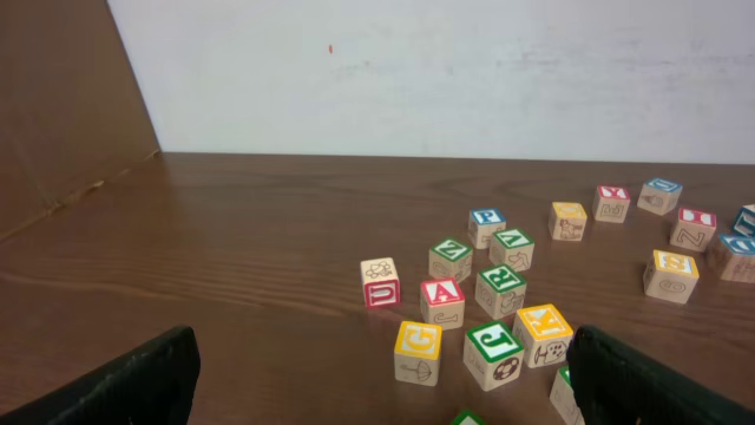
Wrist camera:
### Compute the lateral displacement of the arrow block at x=441, y=295 from the center of the fingertips.
Right by 0.05 meters.

### Quick one: depth of the yellow block at x=418, y=341?
0.27 meters.

### For the next grasp on the yellow block at x=418, y=341, shift left or shift right?
Right.

